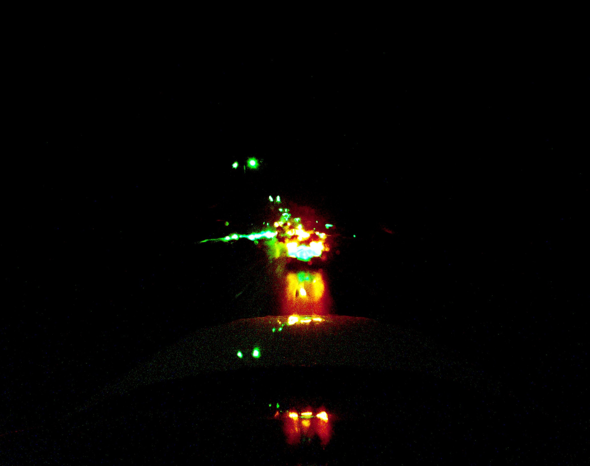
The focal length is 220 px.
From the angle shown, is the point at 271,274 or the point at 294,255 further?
the point at 294,255

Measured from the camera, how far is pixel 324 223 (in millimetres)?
54656

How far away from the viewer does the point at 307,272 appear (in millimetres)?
8288

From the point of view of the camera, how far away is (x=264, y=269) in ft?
29.7

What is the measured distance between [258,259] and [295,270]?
4298 mm

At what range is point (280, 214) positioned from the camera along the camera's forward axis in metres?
57.9

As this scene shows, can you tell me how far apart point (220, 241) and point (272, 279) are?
1280 centimetres

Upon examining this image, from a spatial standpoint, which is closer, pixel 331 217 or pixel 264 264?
pixel 264 264

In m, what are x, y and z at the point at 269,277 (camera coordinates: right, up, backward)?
(-1.00, -1.51, -7.35)

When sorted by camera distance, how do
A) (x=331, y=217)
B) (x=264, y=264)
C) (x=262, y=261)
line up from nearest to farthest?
(x=264, y=264), (x=262, y=261), (x=331, y=217)

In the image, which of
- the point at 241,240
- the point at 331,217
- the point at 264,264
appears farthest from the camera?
the point at 331,217

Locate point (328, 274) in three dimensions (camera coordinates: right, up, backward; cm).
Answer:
(103, -148, -778)

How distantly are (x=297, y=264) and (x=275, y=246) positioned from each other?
1892 inches

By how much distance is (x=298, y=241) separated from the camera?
9939 mm

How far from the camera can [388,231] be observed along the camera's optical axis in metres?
25.8

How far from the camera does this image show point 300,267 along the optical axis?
936 cm

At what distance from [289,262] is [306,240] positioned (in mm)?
1246

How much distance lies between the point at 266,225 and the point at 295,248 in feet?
159

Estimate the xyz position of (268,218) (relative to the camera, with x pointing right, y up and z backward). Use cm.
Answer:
(-809, 351, -5767)

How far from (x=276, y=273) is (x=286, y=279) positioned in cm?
101

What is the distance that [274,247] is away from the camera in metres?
57.5

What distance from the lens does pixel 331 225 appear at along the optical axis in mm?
54735
